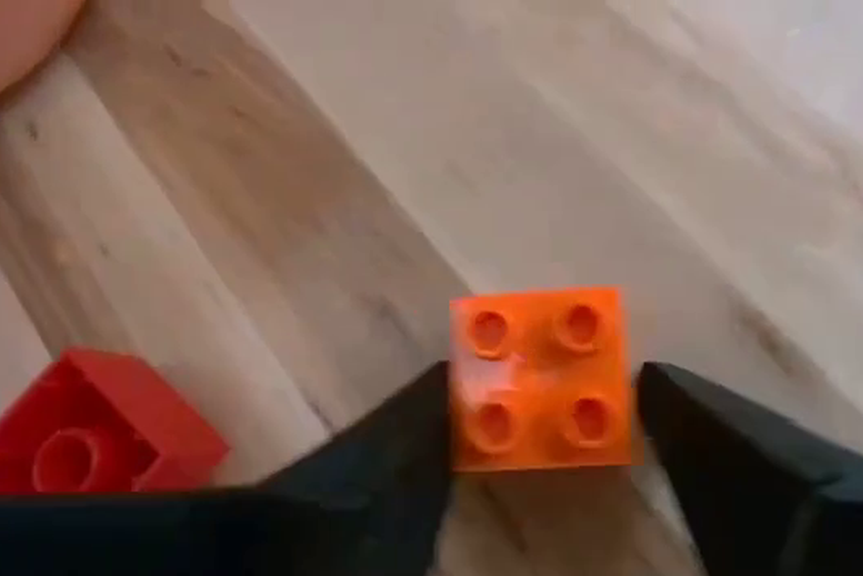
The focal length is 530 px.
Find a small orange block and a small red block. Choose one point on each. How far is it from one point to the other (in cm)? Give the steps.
Small orange block: at (542, 395), depth ≈ 9.2 cm
Small red block: at (103, 434), depth ≈ 9.9 cm
Difference in the image plane ≈ 8.3 cm
Depth difference = 9.9 − 9.2 = 0.7 cm
Straight-line distance = √(difference in the image plane² + depth difference²) = √(8.3² + 0.7²) = 8.3 cm
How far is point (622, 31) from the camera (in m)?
0.129
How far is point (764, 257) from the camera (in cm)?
11.3
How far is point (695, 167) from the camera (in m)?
0.119
